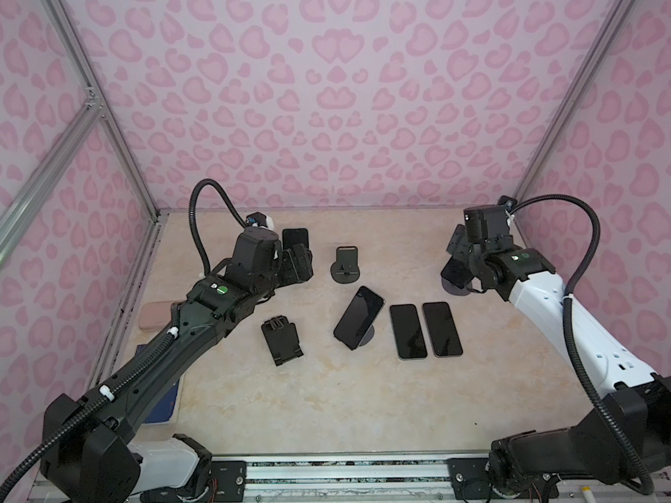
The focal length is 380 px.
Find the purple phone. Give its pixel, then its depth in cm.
(407, 329), 95.2 cm
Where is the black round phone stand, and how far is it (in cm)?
(344, 271), 102.3 cm
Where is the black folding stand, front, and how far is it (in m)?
(281, 335), 0.865 m
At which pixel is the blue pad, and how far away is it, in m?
(169, 407), 0.820 m
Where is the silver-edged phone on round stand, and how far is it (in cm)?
(443, 334), 94.7 cm
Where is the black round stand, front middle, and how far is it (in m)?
(369, 338), 0.946 m
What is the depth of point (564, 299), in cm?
50.7
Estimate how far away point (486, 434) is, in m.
0.81
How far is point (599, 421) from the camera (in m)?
0.43
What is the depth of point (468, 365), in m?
0.91
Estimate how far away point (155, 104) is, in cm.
97.9
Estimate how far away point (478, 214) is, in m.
0.64
